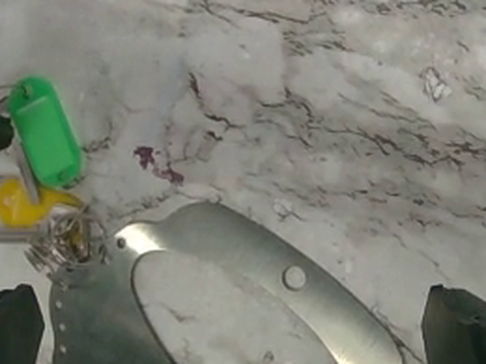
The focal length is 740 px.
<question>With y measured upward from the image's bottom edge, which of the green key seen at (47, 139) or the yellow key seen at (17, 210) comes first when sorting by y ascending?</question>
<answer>the yellow key</answer>
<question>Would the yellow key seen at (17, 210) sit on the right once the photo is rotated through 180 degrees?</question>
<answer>yes</answer>
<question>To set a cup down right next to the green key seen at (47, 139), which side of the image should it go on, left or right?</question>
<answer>left</answer>
